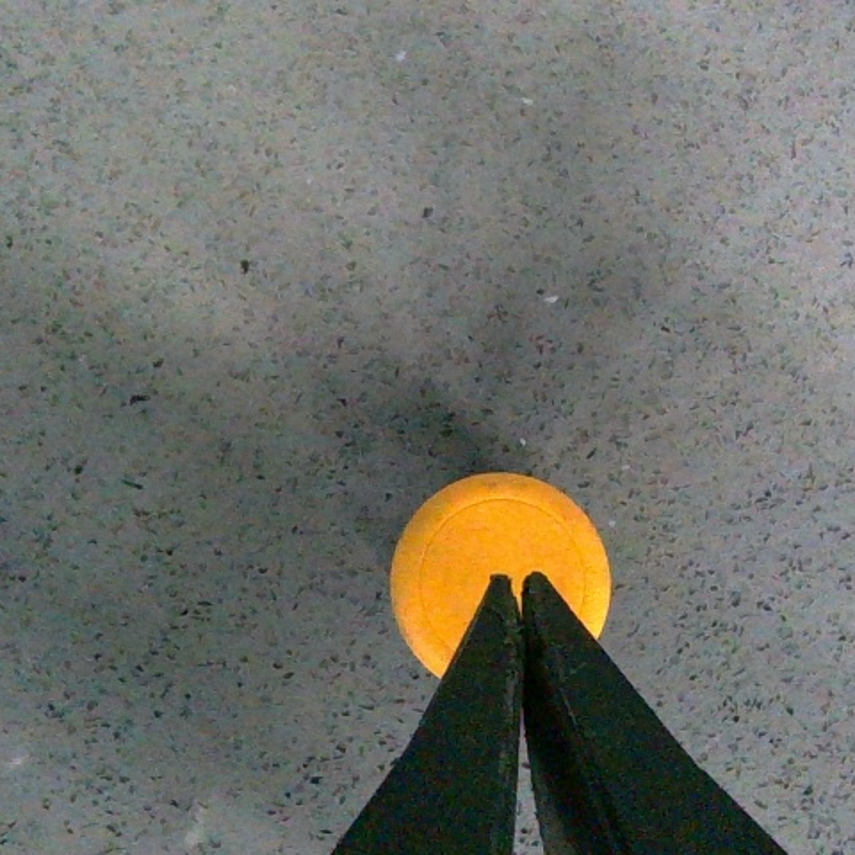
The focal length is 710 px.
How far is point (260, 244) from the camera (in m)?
0.202
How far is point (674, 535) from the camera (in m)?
0.189
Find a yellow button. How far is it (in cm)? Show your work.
Location: (499, 524)
Edges: (393, 592), (600, 540)
Apparent span = √((600 - 393)² + (592 - 540)²) = 213 px
True span ≈ 3.5 cm
Distance from the camera = focal length × true span / apparent span = 710 × 3.5 / 213 = 11.7 cm
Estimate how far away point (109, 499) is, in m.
0.185
